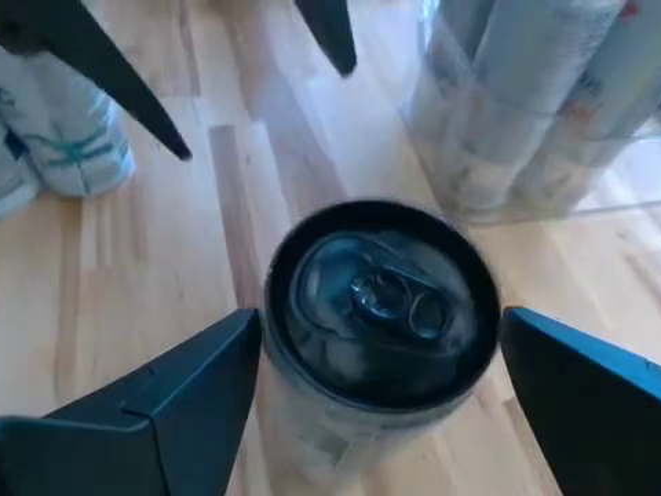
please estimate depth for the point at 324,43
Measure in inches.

6.1 inches

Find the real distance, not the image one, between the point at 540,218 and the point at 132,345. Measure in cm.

28.3 centimetres

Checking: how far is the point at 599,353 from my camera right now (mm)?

77 millimetres

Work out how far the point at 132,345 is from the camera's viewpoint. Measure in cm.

25.0 centimetres

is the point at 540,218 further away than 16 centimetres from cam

yep

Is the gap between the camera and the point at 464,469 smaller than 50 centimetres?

yep

